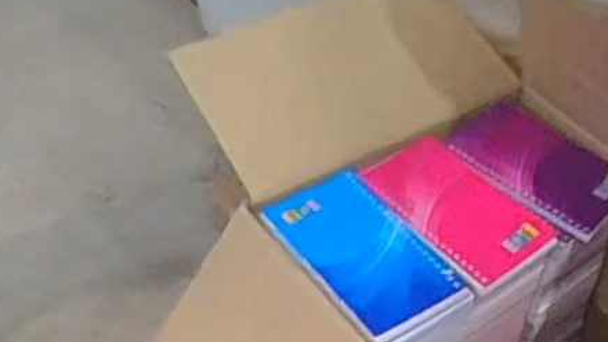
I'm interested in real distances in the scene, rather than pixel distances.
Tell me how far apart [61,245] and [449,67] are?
4.048 feet

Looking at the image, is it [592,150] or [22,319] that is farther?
[22,319]

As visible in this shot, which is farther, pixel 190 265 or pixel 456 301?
pixel 190 265

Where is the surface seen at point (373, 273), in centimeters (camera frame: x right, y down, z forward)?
(4.7, 6.9, 55.3)

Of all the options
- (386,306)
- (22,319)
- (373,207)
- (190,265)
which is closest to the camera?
(386,306)

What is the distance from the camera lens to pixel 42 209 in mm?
1736

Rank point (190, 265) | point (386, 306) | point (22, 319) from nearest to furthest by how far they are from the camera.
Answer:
point (386, 306) < point (22, 319) < point (190, 265)

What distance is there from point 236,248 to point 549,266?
0.228 metres

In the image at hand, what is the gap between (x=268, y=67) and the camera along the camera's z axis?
25.01 inches

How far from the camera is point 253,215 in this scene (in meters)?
0.584

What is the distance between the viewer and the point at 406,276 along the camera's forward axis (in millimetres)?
550

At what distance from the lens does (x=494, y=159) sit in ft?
2.056

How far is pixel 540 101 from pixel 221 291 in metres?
0.288

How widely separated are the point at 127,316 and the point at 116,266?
0.251 meters

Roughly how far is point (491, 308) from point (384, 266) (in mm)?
85

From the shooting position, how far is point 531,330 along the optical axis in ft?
2.128

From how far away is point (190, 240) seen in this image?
1770 millimetres

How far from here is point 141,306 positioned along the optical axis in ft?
5.055

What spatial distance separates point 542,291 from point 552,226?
0.057m

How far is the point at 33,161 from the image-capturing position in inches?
69.22

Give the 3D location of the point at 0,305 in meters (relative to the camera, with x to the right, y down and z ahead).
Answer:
(-0.568, 0.251, 1.518)

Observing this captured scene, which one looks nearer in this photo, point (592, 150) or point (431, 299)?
point (431, 299)

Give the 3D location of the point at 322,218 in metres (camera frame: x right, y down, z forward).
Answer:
(0.013, 0.033, 0.582)
